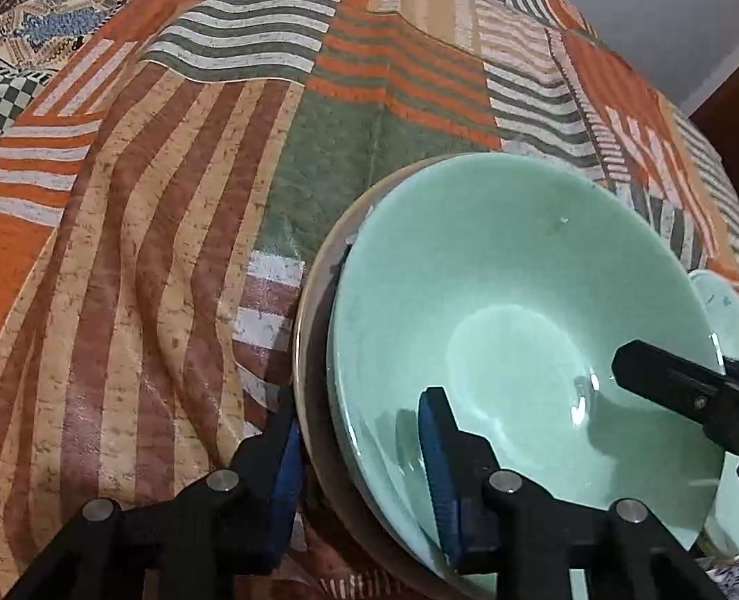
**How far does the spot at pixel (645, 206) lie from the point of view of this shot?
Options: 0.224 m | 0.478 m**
0.224 m

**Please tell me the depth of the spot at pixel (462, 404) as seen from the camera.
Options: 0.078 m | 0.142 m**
0.142 m

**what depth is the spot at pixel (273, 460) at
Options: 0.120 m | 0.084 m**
0.084 m

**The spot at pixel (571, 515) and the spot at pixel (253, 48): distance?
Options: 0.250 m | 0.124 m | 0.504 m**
0.250 m

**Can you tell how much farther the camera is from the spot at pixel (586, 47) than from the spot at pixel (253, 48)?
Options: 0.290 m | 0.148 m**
0.148 m

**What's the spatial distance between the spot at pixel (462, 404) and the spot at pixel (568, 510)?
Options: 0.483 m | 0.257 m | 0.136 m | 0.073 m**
0.073 m

